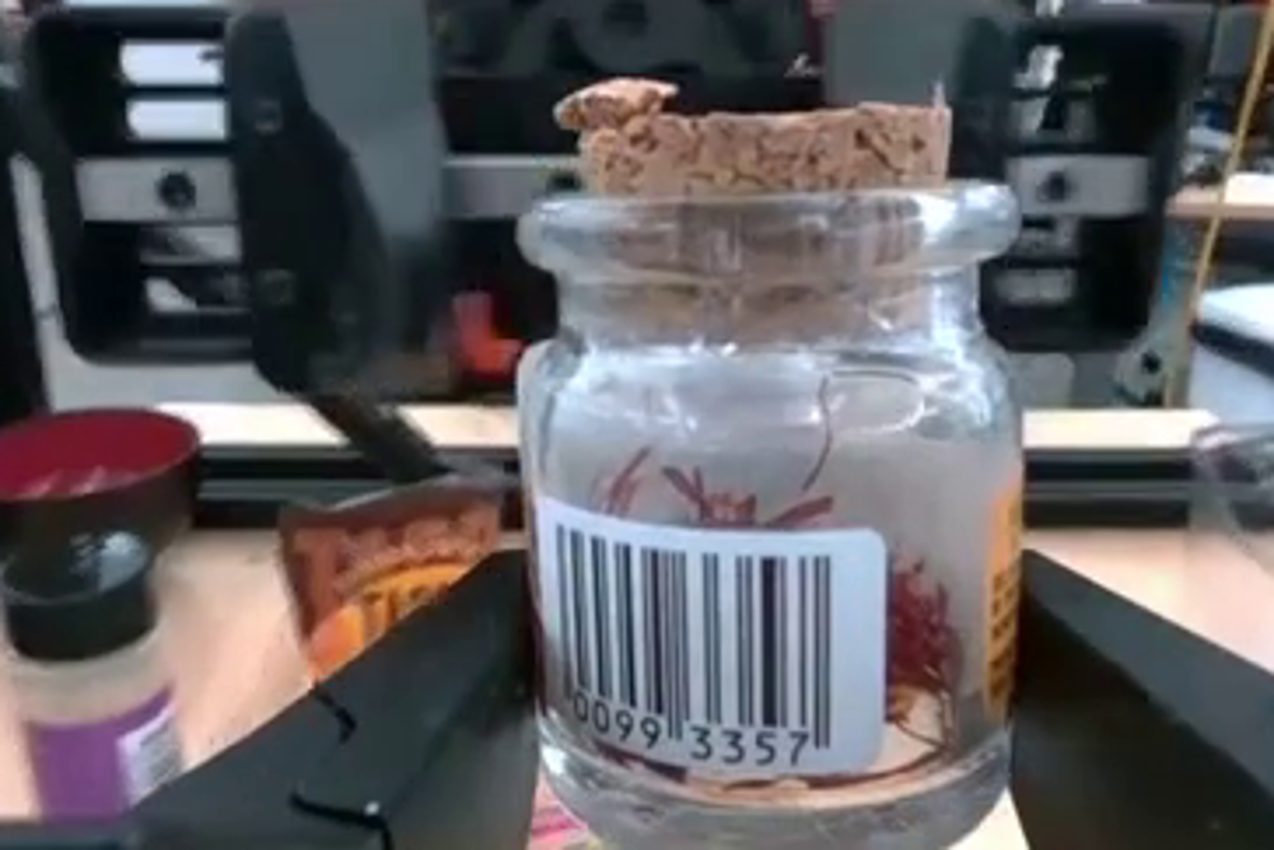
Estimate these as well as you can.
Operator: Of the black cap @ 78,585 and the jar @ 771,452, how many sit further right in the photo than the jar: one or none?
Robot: none
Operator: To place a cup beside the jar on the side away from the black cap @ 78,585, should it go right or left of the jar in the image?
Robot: right
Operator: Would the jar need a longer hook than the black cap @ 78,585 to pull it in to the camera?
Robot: no
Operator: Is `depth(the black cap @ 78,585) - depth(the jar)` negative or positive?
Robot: positive
